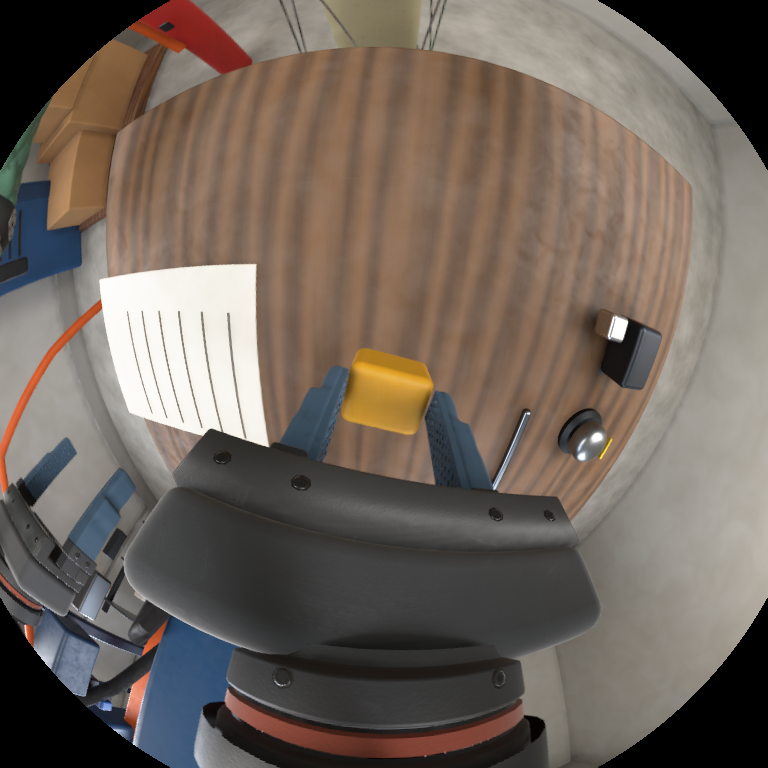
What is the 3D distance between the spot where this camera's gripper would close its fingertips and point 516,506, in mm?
100

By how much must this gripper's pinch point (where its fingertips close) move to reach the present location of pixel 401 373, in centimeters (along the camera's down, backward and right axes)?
(-1.2, 0.3, 0.7)

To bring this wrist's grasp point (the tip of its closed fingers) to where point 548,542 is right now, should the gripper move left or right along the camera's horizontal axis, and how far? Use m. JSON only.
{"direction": "right", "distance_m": 0.042}

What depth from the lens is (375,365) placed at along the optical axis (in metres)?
0.149

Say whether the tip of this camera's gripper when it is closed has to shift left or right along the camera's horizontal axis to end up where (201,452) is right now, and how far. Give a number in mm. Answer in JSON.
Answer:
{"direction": "left", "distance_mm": 47}

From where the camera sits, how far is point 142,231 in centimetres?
22.0

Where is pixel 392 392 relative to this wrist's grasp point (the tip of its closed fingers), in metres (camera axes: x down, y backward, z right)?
(-0.001, 0.002, 0.002)

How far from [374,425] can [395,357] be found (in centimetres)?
4.7

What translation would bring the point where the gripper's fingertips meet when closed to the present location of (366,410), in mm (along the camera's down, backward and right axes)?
(10, -3, -13)

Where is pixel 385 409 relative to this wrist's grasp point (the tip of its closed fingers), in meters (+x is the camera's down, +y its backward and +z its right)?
(0.009, -0.002, -0.002)

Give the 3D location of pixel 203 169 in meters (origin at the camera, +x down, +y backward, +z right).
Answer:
(-0.262, -0.193, -0.221)

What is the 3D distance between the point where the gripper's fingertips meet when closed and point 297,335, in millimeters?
189

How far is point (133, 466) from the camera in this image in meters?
1.826

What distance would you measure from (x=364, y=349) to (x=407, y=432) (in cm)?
6.0

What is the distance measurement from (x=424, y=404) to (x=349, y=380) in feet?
0.150

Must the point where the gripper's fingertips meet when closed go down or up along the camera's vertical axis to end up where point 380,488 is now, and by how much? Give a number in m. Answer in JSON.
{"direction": "down", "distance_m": 0.020}

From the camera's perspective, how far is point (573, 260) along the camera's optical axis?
23.6cm

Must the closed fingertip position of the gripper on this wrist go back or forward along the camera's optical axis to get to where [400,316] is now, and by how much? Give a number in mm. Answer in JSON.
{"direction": "forward", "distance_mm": 131}

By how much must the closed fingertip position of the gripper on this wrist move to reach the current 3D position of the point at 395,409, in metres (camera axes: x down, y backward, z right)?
(0.009, -0.002, 0.004)

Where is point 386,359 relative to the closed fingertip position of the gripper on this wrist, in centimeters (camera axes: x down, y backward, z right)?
(-2.1, -1.1, -0.1)
